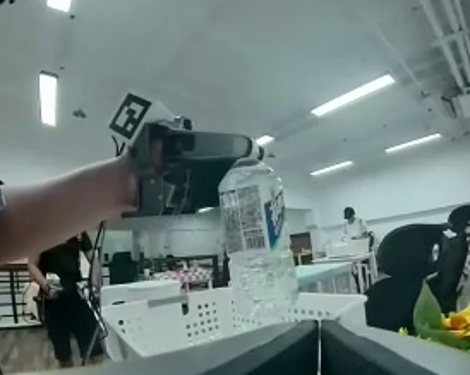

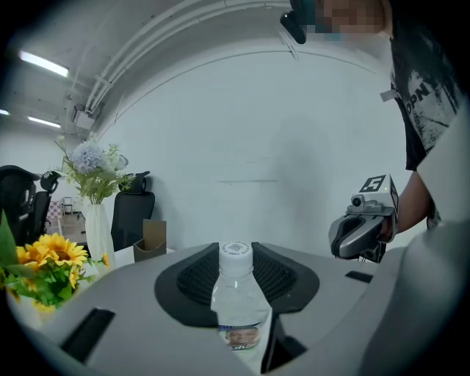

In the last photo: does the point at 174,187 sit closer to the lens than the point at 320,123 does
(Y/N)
N.
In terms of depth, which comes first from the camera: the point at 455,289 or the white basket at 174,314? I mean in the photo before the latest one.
white basket at 174,314
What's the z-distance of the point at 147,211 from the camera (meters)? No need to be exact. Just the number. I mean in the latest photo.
0.6
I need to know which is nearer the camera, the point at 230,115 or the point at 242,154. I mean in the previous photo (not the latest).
point at 242,154
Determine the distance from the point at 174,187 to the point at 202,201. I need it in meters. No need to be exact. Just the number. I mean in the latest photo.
0.2
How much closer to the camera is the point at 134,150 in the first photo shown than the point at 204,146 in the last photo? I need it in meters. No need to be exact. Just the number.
0.3
